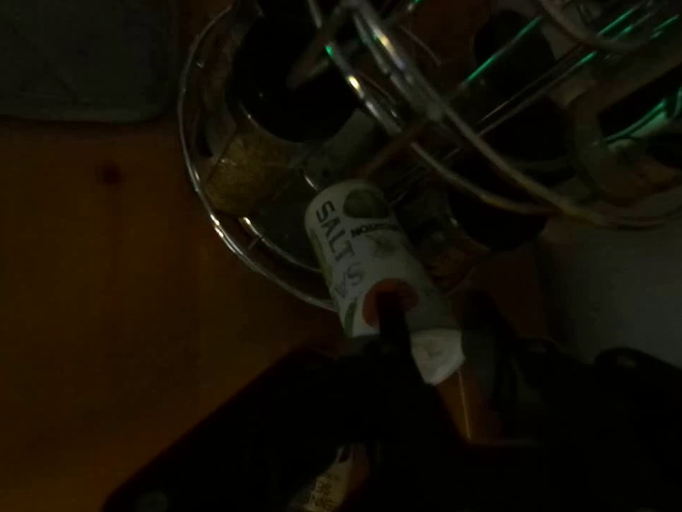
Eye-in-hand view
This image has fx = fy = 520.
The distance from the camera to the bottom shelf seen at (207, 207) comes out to 0.223 metres.
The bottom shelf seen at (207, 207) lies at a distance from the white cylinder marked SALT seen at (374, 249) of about 0.081 metres.
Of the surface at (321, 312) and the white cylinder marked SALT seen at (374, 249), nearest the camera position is the white cylinder marked SALT seen at (374, 249).
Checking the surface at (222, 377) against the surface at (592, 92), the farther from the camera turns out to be the surface at (222, 377).
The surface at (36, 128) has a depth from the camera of 0.238 metres.
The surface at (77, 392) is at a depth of 0.216 metres.
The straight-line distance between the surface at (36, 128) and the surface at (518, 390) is 0.232 metres.
